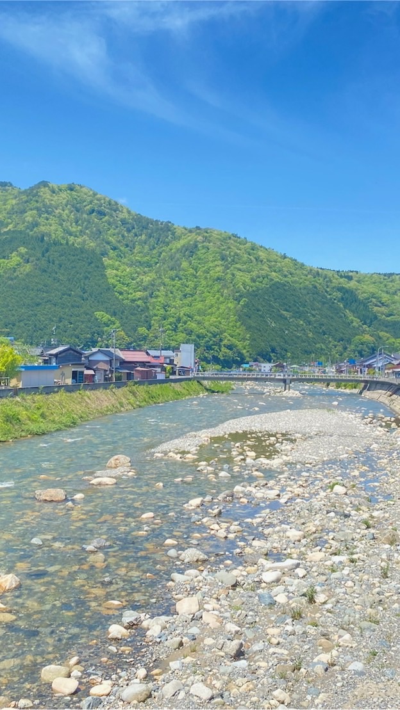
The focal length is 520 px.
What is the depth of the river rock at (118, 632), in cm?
859.4
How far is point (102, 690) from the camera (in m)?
7.05
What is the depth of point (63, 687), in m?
7.17
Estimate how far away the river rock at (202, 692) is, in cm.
687.9
